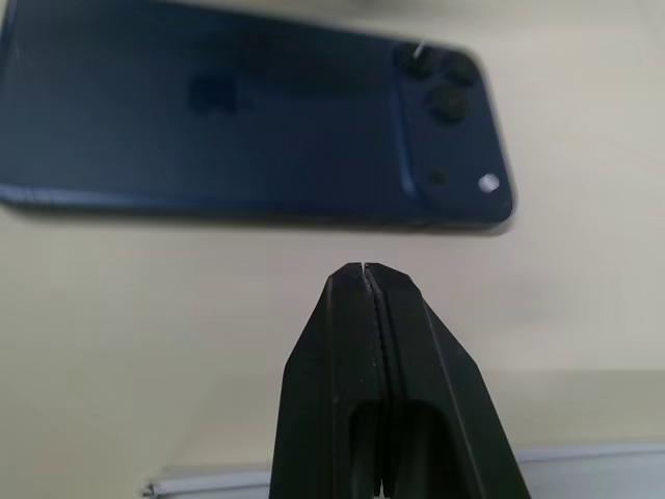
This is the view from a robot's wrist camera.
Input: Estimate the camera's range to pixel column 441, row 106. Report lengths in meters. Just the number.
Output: 0.153
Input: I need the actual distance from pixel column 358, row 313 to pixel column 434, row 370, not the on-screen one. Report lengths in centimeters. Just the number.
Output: 1.6
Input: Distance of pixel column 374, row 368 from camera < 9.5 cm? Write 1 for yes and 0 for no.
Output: 1
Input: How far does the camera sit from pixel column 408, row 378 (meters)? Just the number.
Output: 0.060
